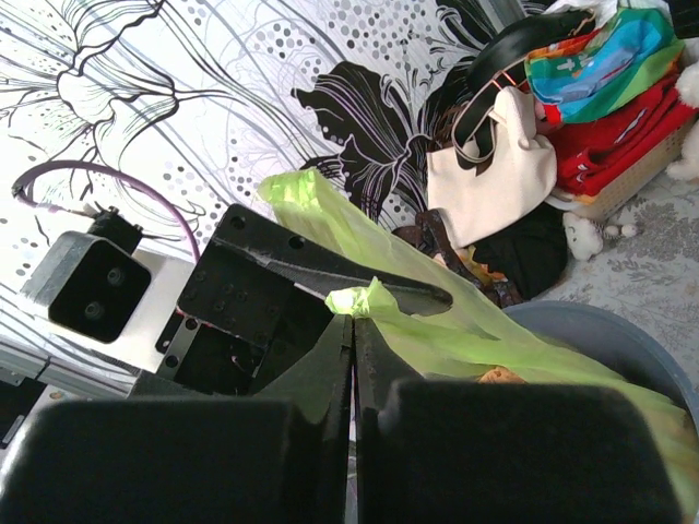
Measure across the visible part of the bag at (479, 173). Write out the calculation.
True size ≈ 25.5 cm
Opposite edges: (428, 206), (541, 135)
Apparent size = √((541 - 428)² + (206 - 135)²) = 133 px
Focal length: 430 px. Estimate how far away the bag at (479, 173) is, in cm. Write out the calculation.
Depth = focal length × true size / apparent size = 430 × 25.5 / 133 = 82.4 cm
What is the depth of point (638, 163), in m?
0.618
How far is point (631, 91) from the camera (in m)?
0.631
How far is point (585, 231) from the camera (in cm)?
68.6
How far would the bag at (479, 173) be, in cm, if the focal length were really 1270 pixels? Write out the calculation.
Depth = focal length × true size / apparent size = 1270 × 25.5 / 133 = 243.5 cm
